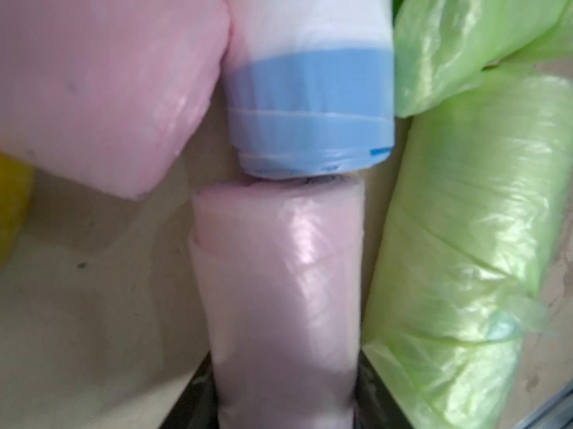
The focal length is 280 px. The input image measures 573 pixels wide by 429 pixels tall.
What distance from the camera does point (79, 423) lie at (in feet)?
0.310

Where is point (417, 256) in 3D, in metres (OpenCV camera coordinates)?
(0.044, 0.013, 0.092)

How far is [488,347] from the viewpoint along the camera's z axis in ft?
0.284

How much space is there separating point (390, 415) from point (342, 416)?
15 millimetres

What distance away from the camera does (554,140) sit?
0.258ft

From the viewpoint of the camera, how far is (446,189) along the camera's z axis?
8.7 cm

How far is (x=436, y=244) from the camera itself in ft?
0.290

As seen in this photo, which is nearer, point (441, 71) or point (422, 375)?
point (441, 71)

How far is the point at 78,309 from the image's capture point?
0.086 m

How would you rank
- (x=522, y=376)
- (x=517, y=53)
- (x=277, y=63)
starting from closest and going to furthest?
1. (x=277, y=63)
2. (x=517, y=53)
3. (x=522, y=376)

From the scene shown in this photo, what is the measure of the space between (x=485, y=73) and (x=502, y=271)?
5.6cm

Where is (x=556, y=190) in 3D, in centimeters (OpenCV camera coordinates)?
(8.1, -0.7, 8.2)

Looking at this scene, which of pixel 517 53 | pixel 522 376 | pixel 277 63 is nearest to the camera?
pixel 277 63

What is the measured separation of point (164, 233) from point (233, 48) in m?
0.058

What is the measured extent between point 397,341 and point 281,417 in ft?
0.154

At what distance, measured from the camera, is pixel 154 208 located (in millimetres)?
87

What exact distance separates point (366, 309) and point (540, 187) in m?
0.068

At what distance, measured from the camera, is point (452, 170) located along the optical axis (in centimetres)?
8.6

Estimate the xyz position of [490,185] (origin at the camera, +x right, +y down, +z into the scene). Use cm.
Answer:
(6.1, -0.8, 8.1)

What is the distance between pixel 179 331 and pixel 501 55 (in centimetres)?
13.1

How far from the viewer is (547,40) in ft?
0.256

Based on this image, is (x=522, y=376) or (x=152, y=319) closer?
(x=152, y=319)

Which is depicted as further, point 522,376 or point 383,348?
point 522,376
